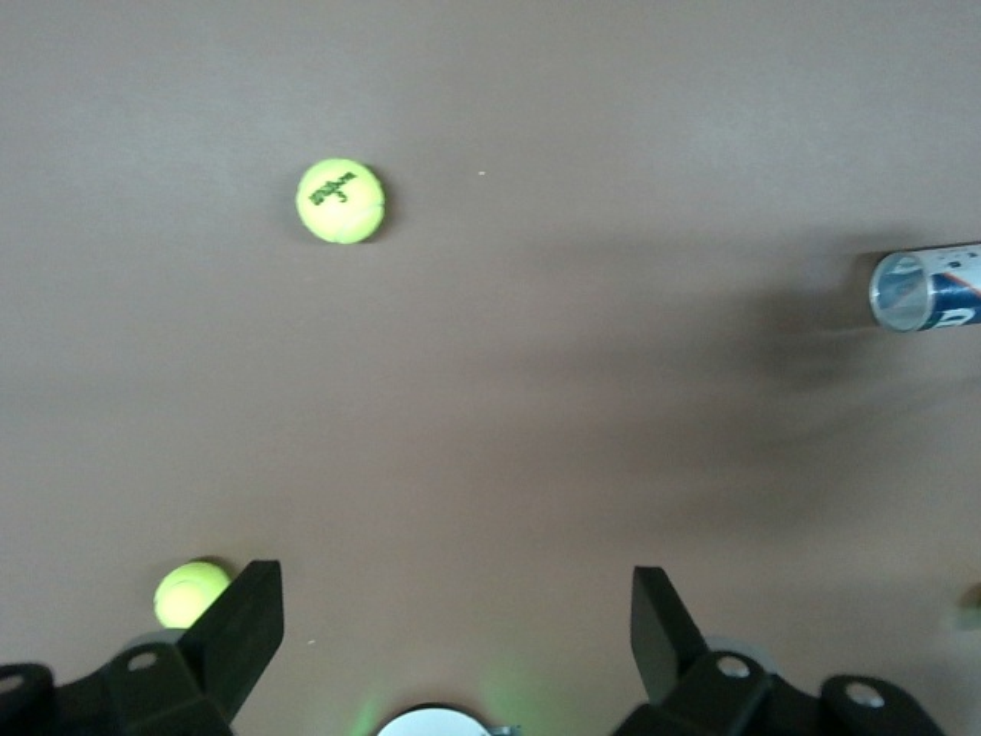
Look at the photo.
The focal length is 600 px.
The actual distance between the tennis ball at (339, 192) and the can at (921, 290) is close to 51.5 cm.
The span of the tennis ball at (339, 192) from edge to edge is 6.9 cm.
